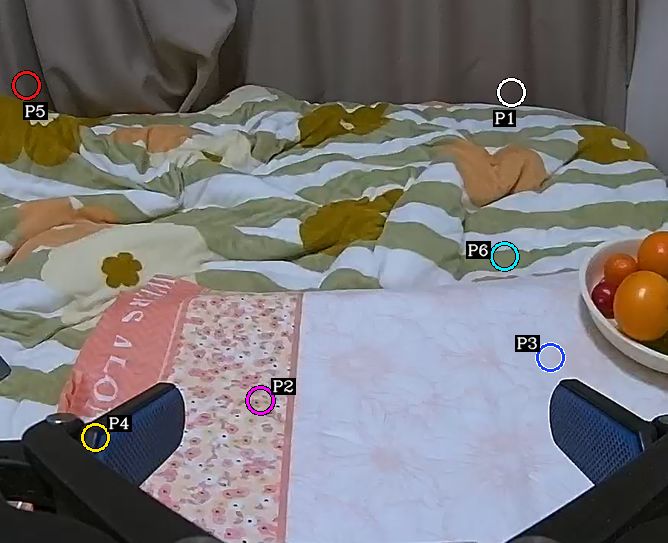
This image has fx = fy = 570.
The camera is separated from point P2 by 0.44 m.
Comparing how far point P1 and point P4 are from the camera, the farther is point P1.
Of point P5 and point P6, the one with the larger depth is point P5.
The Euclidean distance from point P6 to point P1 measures 0.89 m.
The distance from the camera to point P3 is 0.46 m.
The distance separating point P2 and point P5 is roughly 1.42 m.
